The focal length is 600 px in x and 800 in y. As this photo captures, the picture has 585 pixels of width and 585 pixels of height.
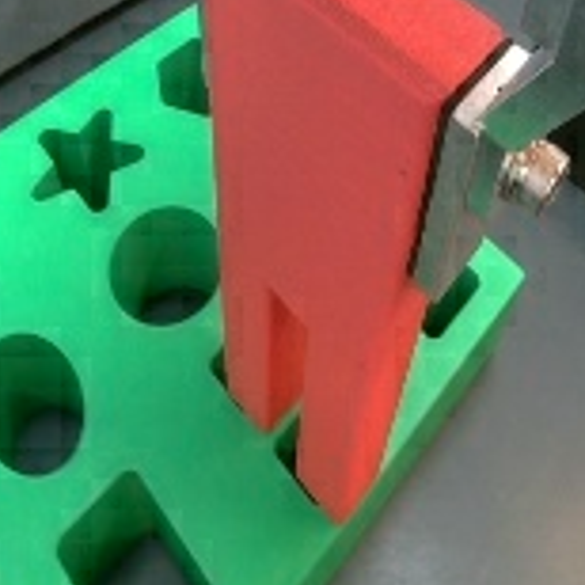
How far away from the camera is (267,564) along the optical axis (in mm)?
217

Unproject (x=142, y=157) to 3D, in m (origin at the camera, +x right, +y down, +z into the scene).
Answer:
(-0.079, -0.053, 0.311)

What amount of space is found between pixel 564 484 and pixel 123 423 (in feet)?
0.681

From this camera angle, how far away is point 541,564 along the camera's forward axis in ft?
0.889

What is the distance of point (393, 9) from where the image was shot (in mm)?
114

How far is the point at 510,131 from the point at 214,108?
0.082 meters

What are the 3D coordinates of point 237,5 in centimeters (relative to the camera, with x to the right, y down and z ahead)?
(-1.2, -4.8, 13.1)

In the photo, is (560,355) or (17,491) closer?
(17,491)

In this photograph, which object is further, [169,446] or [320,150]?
[169,446]

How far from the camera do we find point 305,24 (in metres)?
0.118

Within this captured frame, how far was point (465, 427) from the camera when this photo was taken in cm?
30.0

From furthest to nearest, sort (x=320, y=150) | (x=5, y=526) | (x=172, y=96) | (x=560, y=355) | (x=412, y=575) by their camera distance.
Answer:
(x=172, y=96) > (x=560, y=355) > (x=412, y=575) > (x=5, y=526) > (x=320, y=150)

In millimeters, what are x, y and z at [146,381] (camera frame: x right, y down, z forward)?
(-61, 28, 248)

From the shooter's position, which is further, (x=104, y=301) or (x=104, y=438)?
(x=104, y=301)

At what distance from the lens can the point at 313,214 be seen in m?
0.145

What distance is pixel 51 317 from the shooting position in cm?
26.0

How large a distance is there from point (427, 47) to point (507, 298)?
18.5 cm

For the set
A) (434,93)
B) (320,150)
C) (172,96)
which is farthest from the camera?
(172,96)

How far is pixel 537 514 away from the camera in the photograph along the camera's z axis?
11.08 inches

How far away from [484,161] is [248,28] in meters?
0.057

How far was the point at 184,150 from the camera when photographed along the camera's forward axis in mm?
309

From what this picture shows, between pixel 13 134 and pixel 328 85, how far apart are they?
0.807ft

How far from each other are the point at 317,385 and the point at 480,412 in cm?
15.1
